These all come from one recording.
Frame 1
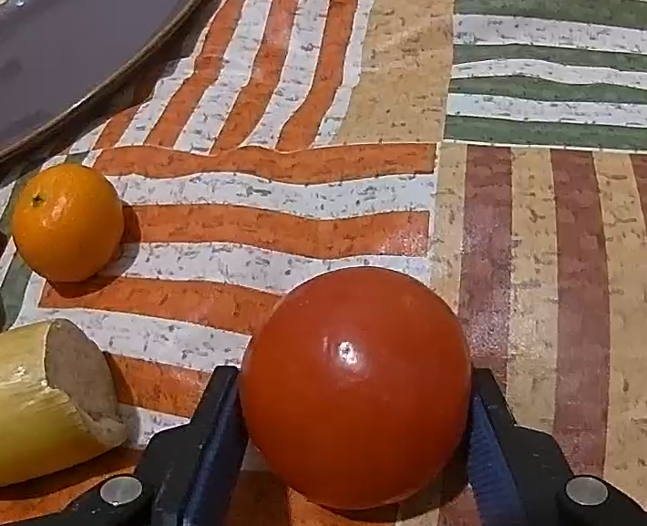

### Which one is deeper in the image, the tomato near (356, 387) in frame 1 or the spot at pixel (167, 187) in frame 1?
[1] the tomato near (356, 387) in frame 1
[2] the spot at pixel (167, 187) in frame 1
2

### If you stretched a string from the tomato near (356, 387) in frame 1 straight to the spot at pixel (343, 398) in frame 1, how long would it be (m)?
0.003 m

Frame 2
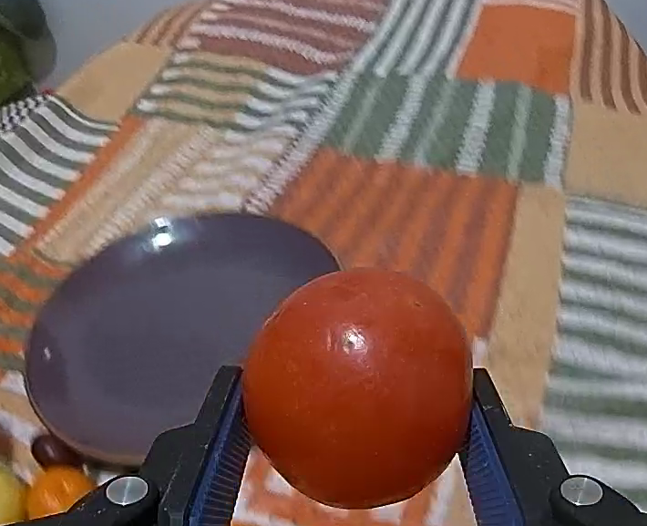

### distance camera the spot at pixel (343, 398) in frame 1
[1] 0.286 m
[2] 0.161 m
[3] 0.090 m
3

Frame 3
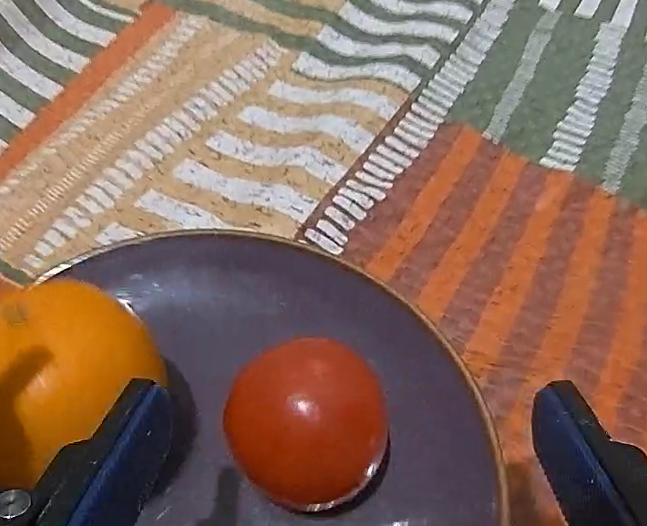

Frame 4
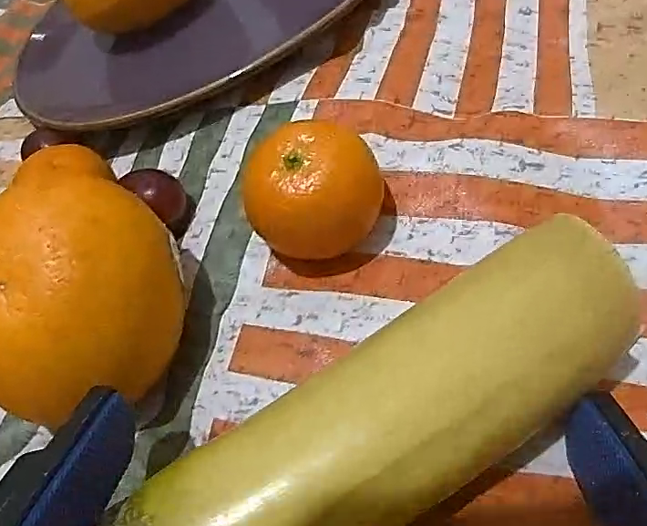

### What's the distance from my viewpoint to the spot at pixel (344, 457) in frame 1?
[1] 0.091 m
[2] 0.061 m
1

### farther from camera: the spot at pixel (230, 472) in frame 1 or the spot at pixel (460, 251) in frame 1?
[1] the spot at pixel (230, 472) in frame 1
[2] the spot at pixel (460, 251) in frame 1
2

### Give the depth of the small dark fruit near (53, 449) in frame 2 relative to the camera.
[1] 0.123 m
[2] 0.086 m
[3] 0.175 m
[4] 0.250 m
4

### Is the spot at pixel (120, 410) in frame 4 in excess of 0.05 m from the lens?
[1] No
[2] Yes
2

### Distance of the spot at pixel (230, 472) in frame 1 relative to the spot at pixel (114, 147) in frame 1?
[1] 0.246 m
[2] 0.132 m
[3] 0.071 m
2

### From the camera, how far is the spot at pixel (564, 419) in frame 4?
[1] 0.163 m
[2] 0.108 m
2

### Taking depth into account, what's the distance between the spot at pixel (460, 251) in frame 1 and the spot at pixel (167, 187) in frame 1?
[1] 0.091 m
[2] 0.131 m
1

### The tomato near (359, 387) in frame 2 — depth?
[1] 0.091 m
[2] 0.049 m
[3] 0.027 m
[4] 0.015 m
1

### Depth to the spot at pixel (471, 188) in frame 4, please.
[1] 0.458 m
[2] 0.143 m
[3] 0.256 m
2

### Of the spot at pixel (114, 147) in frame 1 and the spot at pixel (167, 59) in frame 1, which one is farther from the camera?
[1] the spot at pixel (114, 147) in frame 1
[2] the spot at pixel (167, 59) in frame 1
2

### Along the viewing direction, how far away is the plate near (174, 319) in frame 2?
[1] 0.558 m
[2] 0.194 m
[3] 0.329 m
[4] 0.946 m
3

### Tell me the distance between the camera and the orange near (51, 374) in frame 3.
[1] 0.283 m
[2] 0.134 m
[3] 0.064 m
2

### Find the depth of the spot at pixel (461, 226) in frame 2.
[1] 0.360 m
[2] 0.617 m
1

